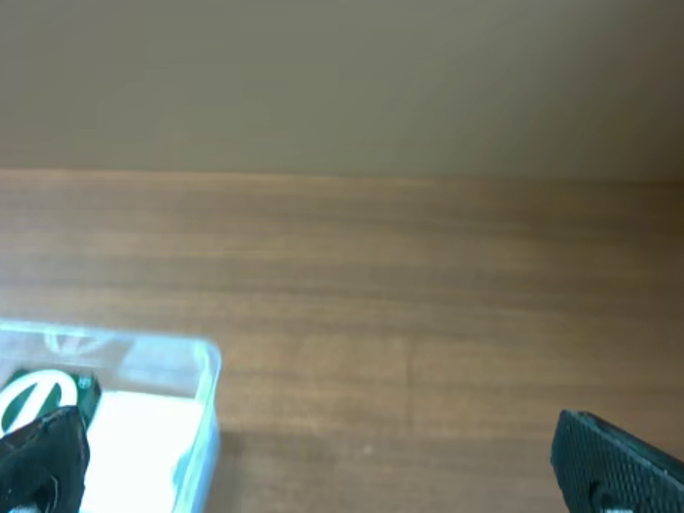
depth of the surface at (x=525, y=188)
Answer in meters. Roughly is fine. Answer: 0.67 meters.
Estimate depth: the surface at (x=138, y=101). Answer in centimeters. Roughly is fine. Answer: 60 centimeters.
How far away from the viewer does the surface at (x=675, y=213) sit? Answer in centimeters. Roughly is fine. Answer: 63 centimeters.
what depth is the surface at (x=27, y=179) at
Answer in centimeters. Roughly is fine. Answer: 65 centimeters.
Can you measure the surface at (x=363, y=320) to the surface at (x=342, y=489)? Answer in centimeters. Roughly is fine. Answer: 16 centimeters.
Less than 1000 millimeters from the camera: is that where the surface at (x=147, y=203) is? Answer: Yes.
